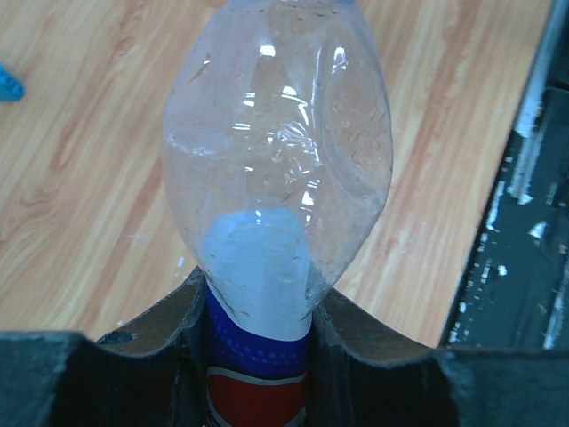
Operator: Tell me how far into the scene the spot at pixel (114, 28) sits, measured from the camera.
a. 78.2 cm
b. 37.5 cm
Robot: b. 37.5 cm
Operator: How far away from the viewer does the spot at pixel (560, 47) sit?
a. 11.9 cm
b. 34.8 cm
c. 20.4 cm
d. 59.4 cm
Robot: b. 34.8 cm
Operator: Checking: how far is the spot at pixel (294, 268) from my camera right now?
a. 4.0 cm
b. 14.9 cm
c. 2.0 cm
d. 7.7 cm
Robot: d. 7.7 cm
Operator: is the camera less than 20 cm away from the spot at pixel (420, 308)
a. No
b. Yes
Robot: a. No
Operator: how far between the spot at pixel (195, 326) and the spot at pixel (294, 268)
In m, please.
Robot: 0.026 m
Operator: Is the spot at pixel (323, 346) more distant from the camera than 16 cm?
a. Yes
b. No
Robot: b. No
